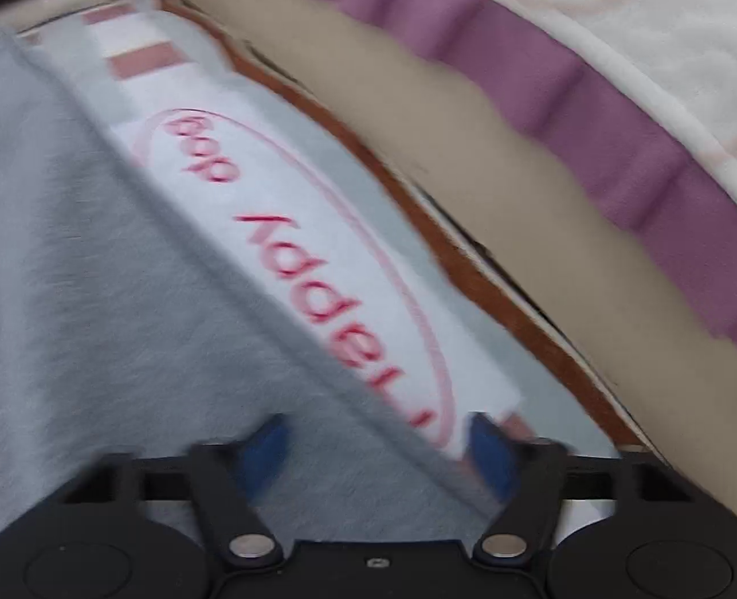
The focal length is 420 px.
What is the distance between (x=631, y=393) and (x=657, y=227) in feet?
0.32

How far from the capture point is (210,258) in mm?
205

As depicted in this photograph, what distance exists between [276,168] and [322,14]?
0.16 meters

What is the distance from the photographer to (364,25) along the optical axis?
27.2 cm

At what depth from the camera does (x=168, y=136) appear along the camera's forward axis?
0.26 metres

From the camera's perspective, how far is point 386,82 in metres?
0.28

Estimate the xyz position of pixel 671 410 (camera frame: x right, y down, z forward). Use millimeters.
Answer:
(170, 60, 194)

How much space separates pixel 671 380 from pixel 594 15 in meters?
0.19

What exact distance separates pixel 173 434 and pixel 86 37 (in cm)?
49.4

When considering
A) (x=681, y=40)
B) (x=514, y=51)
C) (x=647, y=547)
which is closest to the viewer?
(x=647, y=547)

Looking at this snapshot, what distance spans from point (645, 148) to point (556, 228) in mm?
74

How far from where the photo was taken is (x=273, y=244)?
21.9 cm

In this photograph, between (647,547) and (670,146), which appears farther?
(670,146)

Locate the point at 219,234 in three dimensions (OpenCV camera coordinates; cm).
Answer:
(-7.8, -3.5, 21.7)

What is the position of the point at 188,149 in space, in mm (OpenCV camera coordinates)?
(-117, -98, 255)

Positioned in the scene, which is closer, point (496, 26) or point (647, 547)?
point (647, 547)

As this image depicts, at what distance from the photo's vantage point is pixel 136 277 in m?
0.19

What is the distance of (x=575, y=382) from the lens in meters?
0.20

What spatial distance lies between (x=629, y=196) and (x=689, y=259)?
43 mm

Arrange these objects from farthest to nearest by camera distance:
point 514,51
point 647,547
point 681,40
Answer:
point 514,51
point 681,40
point 647,547

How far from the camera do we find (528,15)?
17.9 centimetres

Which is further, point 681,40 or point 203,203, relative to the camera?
point 203,203

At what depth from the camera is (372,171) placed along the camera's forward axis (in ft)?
0.88
